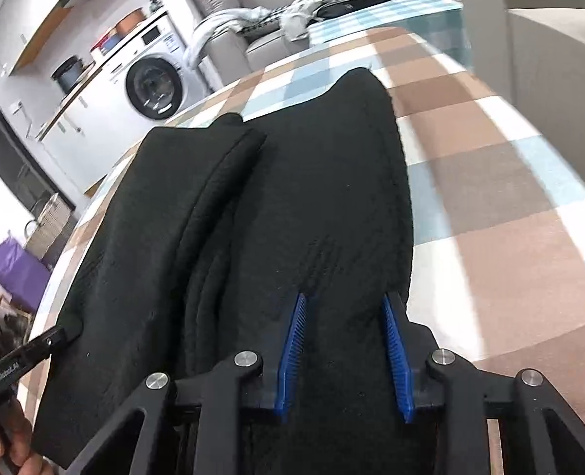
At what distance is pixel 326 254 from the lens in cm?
16.9

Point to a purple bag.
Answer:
(16, 269)

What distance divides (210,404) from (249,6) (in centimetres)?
273.8

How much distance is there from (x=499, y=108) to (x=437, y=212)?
142 millimetres

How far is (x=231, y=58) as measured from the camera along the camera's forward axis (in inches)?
65.08

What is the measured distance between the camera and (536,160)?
153mm

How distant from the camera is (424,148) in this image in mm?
210

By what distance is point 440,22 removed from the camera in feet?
2.726

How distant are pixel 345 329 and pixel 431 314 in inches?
1.70

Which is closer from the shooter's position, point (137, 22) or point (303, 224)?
point (303, 224)

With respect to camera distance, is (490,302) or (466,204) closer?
(490,302)

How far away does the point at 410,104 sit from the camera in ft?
0.850

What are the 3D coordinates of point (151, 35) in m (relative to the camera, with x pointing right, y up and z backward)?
(-1.173, 1.527, -1.760)

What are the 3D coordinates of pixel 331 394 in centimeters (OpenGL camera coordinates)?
(1.5, -6.9, -11.9)

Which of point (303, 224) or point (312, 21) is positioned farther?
point (312, 21)

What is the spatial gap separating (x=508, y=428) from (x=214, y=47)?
2.062 metres

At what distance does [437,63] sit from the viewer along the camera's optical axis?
0.986 ft

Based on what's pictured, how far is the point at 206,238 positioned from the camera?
206mm
